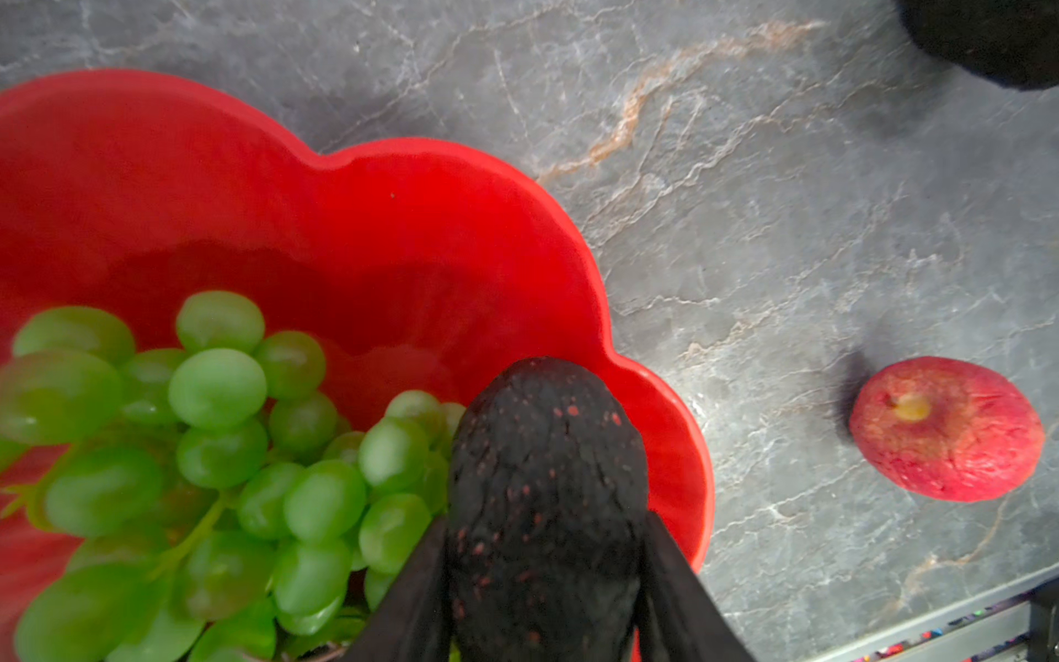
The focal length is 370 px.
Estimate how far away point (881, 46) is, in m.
0.170
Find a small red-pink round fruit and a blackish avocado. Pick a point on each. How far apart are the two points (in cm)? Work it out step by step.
Small red-pink round fruit: at (946, 428), depth ≈ 14.9 cm
Blackish avocado: at (549, 460), depth ≈ 7.8 cm
Offset in the image plane ≈ 16.3 cm
Depth offset = 14.9 - 7.8 = 7.1 cm
Total distance = √(offset in the image plane² + depth offset²) = √(16.3² + 7.1²) = 17.8 cm
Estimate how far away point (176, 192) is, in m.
0.095
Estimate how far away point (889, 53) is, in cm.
17.1
